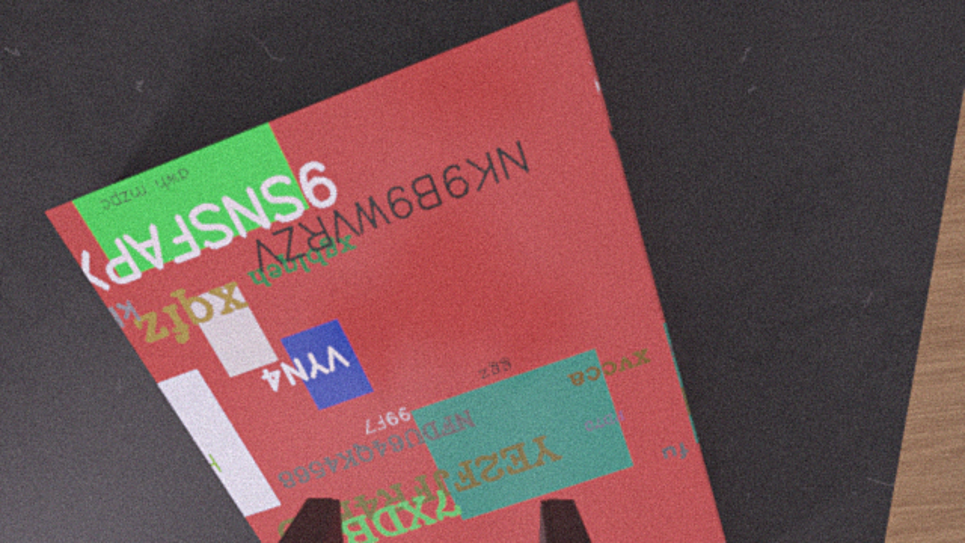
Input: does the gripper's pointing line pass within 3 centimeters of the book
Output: nope
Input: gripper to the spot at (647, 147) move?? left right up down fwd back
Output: right: 5.4 centimeters, then up: 8.0 centimeters, then forward: 5.3 centimeters
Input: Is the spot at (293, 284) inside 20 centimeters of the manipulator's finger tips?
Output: yep
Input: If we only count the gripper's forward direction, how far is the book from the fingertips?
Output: 3.5 centimeters
